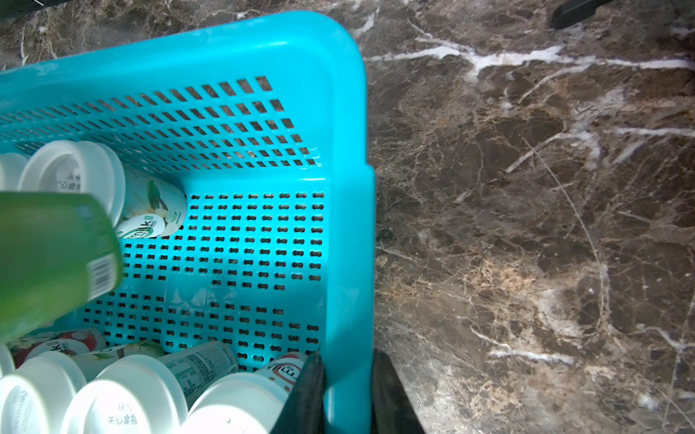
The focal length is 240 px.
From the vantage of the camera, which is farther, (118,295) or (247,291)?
(118,295)

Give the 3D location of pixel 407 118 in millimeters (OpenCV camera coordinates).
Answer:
(50, -78, 194)

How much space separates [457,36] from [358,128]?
0.165m

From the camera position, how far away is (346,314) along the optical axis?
8.4 centimetres

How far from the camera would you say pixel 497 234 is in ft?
0.564

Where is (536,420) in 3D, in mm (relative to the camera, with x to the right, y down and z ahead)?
(124, 119, 157)

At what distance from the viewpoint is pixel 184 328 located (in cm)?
21.1

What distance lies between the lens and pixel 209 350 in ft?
0.611

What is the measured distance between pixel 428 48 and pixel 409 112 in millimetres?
51

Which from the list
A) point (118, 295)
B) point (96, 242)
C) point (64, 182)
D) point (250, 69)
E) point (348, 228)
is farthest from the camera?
point (118, 295)

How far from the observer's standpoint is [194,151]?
176 millimetres

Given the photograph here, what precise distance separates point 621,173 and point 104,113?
0.324 meters

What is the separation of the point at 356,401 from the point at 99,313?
28.0 cm

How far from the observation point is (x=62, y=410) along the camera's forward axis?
146mm

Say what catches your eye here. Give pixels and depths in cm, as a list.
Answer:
- basket [338,112]: 9.4 cm

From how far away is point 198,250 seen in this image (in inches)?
8.50

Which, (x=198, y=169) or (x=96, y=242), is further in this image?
(x=198, y=169)

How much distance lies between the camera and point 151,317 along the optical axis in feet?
0.715
